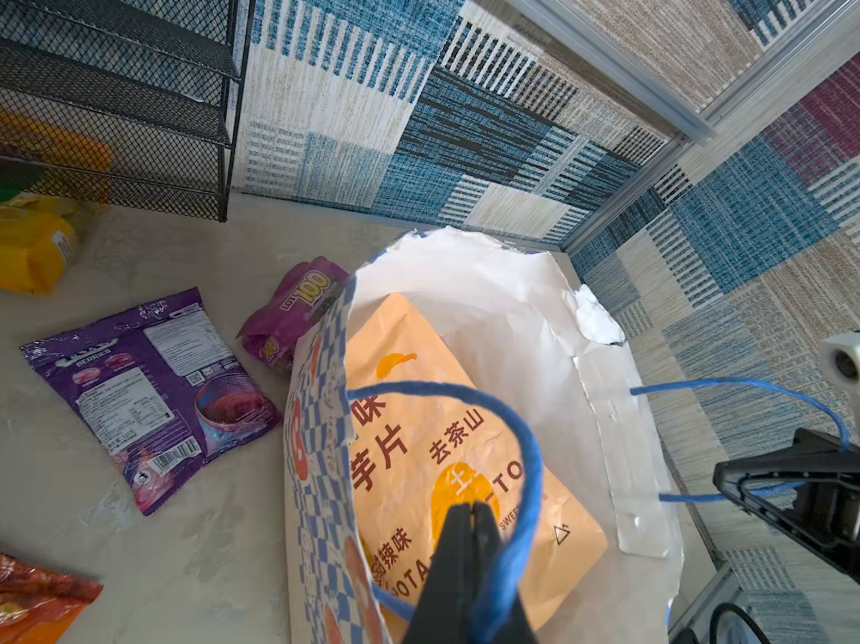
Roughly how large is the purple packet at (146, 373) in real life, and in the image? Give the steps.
Actual span ≈ 16.5 cm
Opposite edges: (107, 317), (208, 462)
Span in the image = √((208 - 107)² + (462 - 317)²) = 177 px
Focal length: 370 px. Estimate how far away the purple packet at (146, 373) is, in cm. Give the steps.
Depth = focal length × actual span / span in the image = 370 × 16.5 / 177 = 34.5 cm
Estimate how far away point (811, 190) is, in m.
0.622
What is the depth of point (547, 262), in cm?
26.4
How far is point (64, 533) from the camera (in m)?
0.290
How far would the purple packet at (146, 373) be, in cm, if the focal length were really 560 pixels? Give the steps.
Depth = focal length × actual span / span in the image = 560 × 16.5 / 177 = 52.2 cm
